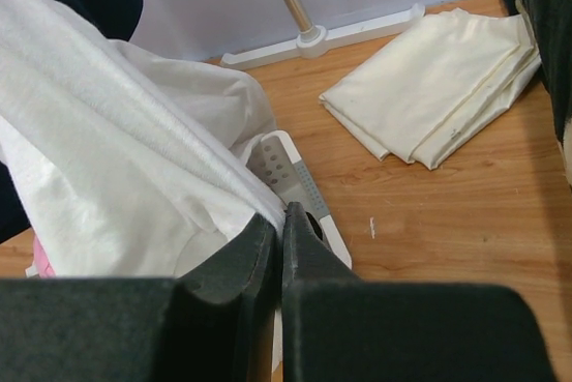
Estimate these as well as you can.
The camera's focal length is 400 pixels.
The breadth of the cream cloth at (456, 69) is about 23cm.
